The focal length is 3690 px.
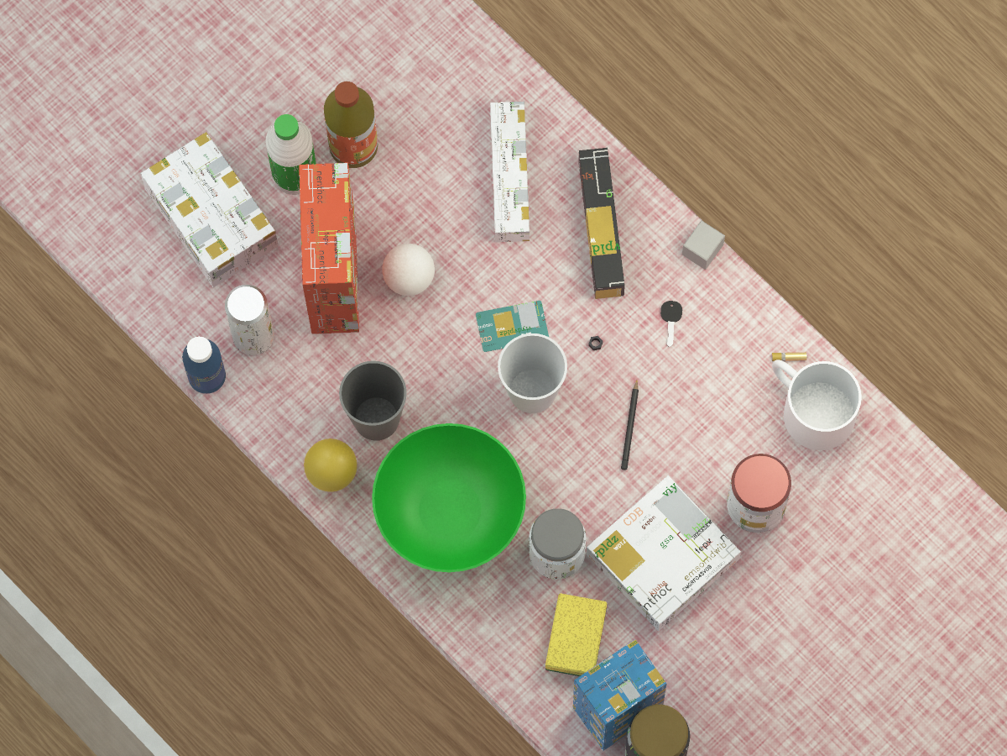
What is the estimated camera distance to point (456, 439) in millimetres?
4627

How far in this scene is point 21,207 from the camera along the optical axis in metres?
4.761

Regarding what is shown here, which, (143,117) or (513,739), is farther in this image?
(513,739)

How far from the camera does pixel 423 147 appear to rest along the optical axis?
4.781 m

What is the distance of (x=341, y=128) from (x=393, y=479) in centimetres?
44.5

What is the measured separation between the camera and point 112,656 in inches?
211.35

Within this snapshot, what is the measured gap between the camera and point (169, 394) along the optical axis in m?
5.483

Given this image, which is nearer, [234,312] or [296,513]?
[234,312]

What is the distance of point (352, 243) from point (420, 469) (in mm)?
296

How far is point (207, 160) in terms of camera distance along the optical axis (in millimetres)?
4713

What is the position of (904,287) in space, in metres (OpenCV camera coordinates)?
(0.599, -0.135, 5.523)

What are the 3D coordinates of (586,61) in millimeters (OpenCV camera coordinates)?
(126, -482, 5633)

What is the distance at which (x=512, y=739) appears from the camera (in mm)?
5328

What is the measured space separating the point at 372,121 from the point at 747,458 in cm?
64.1

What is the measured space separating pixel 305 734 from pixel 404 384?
3.046 feet

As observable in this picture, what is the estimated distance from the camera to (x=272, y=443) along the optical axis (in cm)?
466.7
